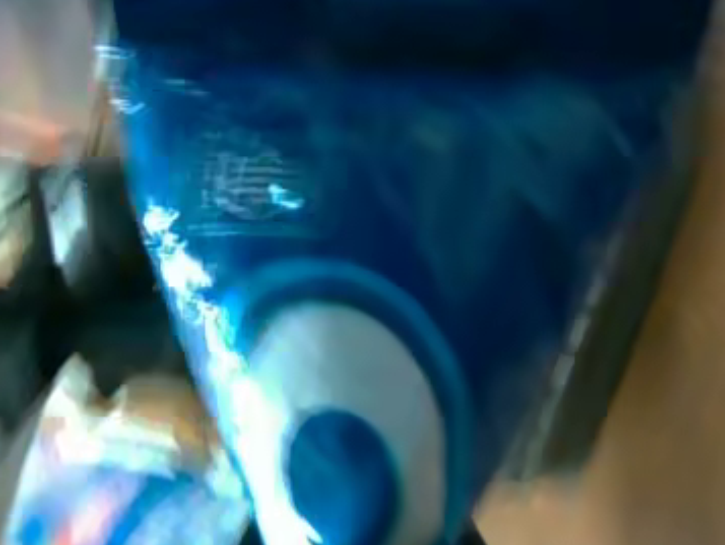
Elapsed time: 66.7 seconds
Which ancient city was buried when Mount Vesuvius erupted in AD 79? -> Pompeii was buried by the eruption, along with nearby towns such as Herculaneum.
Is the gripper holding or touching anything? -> I can't tell for sure, because the gripper isn't clearly visible, though a shiny blue object is very close to the camera.
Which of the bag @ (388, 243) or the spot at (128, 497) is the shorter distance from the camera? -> The bag @ (388, 243)
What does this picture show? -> A blurry close-up of a shiny dark blue object with a pale rounded shape on it, with a colourful package and other blurred items behind it.
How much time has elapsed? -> 66.7 seconds
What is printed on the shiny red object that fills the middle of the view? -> It's blue, not red, with a pale rounded shape.
